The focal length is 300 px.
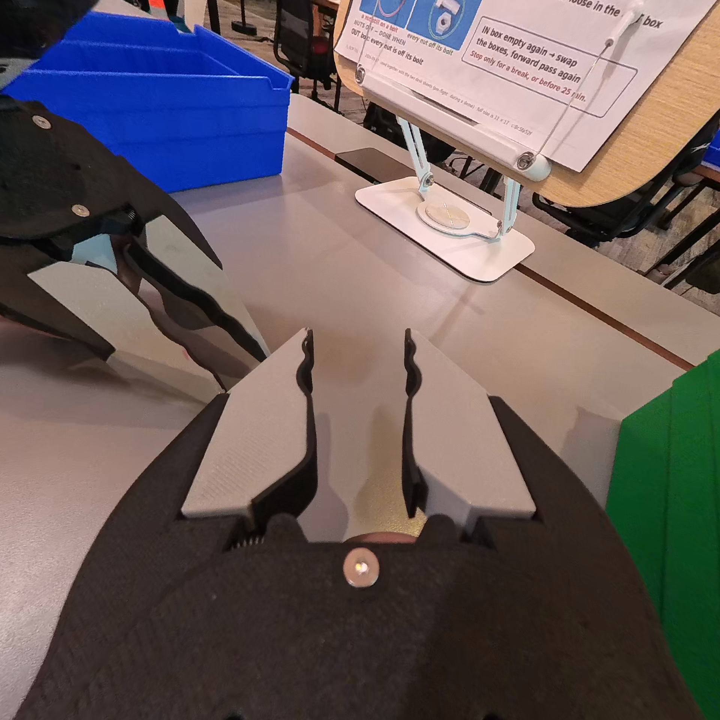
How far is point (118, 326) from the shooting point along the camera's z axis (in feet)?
0.450

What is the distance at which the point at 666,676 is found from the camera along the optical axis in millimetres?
42

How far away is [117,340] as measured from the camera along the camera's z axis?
136 millimetres

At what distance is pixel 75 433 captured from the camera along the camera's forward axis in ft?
0.565

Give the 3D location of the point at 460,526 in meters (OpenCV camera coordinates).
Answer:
(0.022, 0.036, 0.065)

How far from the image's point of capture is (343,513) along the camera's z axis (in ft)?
0.571

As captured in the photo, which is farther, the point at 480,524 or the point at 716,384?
the point at 716,384

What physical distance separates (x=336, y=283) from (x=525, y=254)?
271mm

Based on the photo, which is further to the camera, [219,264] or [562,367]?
[562,367]

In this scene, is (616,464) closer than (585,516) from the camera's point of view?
No

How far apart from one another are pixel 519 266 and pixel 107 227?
41.3 centimetres

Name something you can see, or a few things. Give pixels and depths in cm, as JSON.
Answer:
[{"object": "printed sheet", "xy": [506, 58], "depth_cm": 23.5}, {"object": "desk", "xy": [350, 272], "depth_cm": 31.2}]

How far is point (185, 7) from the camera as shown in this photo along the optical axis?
9.512 ft

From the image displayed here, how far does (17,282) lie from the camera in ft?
0.385

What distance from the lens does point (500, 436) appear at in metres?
0.079

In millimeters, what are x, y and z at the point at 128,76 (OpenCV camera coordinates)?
(-188, -230, 245)

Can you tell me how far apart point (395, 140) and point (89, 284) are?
2.549 meters

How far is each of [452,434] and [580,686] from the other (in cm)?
4.6
